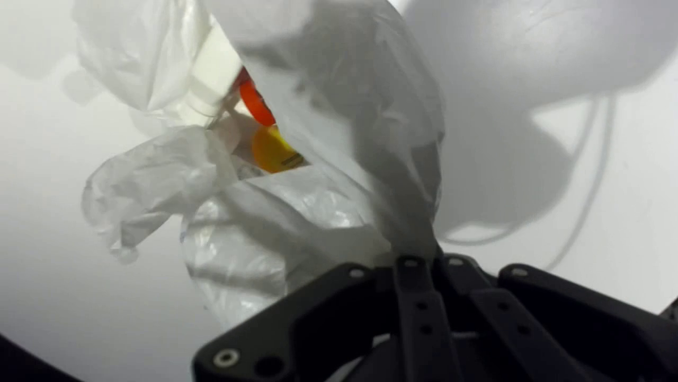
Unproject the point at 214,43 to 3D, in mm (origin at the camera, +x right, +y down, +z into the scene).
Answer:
(-98, -115, 298)

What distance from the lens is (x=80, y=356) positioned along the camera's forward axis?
63.3 cm

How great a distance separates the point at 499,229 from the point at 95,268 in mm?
512

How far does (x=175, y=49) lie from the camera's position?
30.9cm

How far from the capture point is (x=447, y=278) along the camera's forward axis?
0.393 ft

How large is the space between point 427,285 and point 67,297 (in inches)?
23.87

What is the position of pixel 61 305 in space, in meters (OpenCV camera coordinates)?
(-0.400, 0.160, 0.555)

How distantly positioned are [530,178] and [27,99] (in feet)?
1.687

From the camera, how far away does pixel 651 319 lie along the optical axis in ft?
0.327

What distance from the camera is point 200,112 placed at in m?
0.323

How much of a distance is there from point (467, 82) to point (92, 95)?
35.7 cm

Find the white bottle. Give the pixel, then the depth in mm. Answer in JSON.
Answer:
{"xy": [214, 69], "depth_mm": 305}

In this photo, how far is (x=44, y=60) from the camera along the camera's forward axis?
357 mm

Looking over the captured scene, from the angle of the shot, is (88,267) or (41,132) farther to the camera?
(88,267)

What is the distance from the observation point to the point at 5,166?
419mm

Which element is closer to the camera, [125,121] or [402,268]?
[402,268]

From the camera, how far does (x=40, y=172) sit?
0.424 m

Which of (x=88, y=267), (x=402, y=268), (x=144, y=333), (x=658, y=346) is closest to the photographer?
(x=658, y=346)
